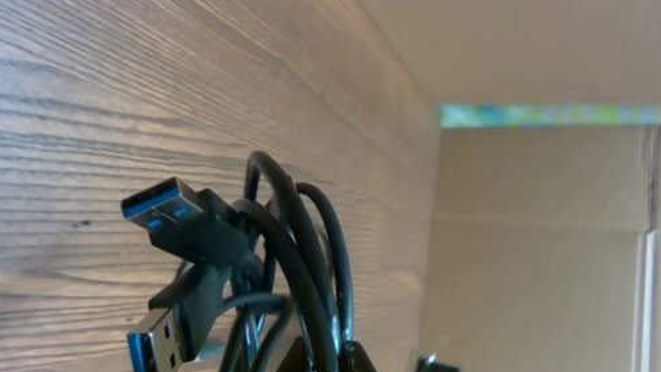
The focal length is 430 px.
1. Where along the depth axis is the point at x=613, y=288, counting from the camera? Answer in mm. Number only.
826
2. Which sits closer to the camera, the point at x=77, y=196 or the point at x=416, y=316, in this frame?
point at x=77, y=196
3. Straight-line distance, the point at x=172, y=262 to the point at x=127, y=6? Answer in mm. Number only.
187
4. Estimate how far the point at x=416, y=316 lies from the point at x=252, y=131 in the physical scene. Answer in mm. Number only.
685
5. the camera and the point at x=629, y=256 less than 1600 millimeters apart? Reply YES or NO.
YES
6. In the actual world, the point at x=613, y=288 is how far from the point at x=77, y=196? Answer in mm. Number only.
923
